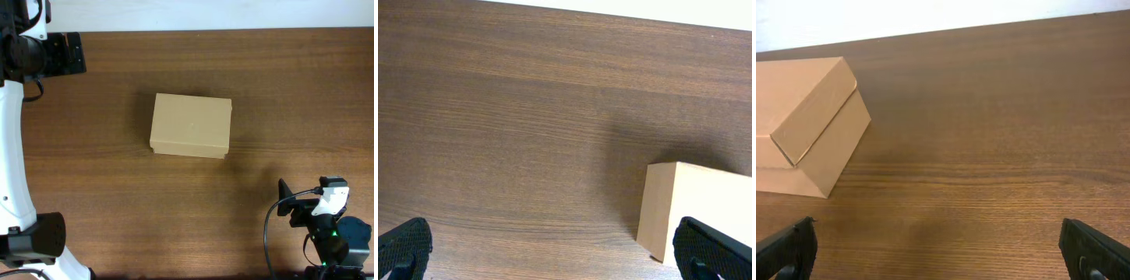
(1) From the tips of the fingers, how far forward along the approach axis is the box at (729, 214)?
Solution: About 19.0 centimetres
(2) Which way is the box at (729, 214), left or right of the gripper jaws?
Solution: Right
